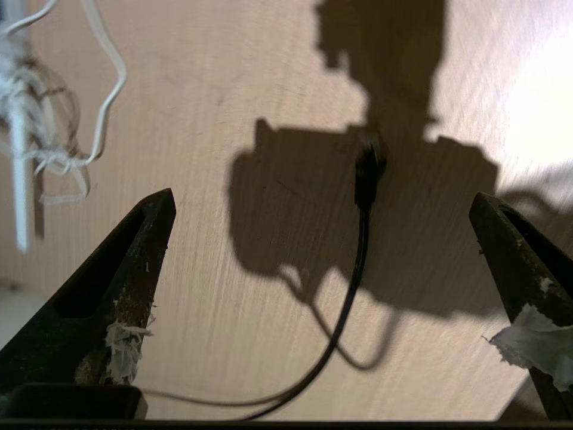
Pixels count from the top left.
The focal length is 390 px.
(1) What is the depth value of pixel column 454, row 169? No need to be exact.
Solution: 8 in
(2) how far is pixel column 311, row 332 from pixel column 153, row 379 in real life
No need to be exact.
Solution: 9 in
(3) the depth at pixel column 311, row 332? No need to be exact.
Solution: 12 in
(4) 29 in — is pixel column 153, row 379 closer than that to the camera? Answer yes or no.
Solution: yes
